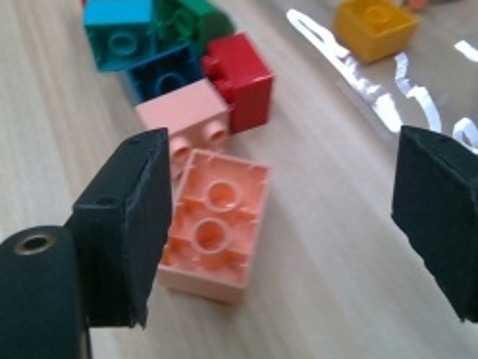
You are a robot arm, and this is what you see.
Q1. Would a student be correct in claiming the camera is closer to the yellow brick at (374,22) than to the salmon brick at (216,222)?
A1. no

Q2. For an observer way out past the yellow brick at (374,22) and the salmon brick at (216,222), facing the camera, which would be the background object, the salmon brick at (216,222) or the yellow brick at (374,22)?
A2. the salmon brick

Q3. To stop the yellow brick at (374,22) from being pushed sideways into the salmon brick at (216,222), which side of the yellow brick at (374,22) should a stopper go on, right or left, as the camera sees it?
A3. left

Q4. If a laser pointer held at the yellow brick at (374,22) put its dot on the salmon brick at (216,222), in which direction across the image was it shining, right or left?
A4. left

